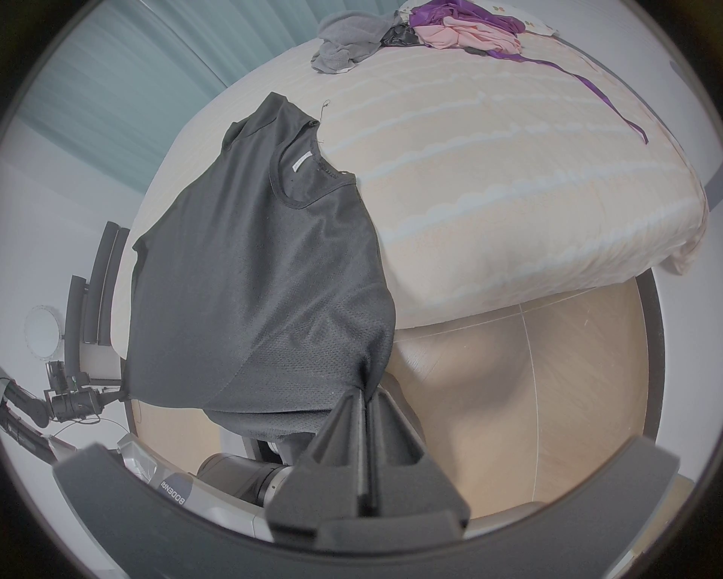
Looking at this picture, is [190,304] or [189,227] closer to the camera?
[190,304]

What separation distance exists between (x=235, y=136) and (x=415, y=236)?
0.436 m

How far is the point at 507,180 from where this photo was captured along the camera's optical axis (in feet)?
0.456

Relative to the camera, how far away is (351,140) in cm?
20.6

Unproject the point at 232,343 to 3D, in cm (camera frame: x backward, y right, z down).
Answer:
(-18.2, -13.8, 5.9)

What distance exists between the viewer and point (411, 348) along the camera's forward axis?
513mm

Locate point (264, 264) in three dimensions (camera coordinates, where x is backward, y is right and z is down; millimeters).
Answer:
(-186, -99, -26)

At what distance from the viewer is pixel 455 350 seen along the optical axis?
19.01 inches

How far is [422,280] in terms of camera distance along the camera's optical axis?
0.512ft

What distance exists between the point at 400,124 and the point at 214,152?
45.4cm

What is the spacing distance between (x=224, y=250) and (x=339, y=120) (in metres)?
0.236

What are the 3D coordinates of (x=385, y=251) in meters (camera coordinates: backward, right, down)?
(-0.162, 0.020, -0.032)

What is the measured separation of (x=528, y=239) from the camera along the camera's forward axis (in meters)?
0.133

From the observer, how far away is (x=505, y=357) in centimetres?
44.0

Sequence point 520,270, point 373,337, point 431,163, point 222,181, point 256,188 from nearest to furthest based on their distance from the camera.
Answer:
point 373,337 → point 520,270 → point 431,163 → point 256,188 → point 222,181

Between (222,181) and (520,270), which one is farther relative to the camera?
(222,181)

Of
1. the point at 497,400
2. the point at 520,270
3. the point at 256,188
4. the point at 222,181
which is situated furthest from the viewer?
the point at 497,400

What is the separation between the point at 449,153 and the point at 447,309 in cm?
15.7

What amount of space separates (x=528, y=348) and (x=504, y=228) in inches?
19.42

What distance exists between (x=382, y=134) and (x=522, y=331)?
57.2cm

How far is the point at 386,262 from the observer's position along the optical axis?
161 millimetres

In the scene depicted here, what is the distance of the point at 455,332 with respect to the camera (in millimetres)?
494

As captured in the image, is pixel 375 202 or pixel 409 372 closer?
pixel 375 202
